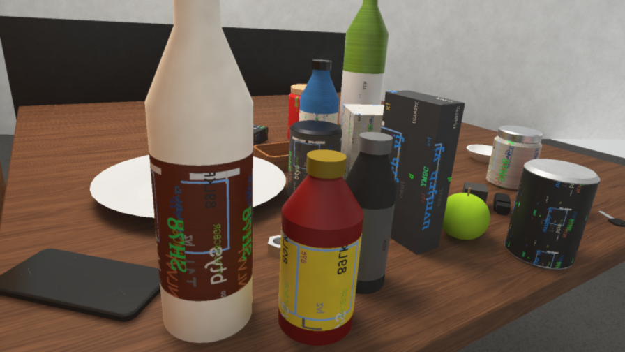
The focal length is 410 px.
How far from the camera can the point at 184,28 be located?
0.27 meters

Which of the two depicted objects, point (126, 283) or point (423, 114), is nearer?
point (126, 283)

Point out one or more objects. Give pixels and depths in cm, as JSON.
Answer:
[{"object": "can", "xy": [550, 213], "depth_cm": 44.0}, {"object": "bottle", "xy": [319, 253], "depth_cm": 30.4}, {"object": "plug", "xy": [501, 204], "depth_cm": 59.1}, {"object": "jar", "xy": [512, 155], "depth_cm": 66.9}]

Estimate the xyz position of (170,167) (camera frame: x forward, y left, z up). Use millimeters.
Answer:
(280, 97, 6)

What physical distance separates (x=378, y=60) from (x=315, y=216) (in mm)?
609

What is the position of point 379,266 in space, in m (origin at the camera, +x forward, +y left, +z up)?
(0.396, -0.065, -0.087)

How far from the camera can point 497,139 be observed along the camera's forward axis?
27.27 inches

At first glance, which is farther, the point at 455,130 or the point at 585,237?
the point at 585,237

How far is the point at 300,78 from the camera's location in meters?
1.48

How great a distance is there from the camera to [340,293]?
0.32 meters

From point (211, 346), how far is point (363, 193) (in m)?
0.18

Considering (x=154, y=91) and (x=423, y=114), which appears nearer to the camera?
(x=154, y=91)

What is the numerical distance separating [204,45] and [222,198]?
10.4 cm

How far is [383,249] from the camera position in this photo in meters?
0.39

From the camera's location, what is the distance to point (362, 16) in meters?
0.82

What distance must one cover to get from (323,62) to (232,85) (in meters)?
0.37

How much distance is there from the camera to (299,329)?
13.05 inches

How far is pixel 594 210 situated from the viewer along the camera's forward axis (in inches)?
24.88
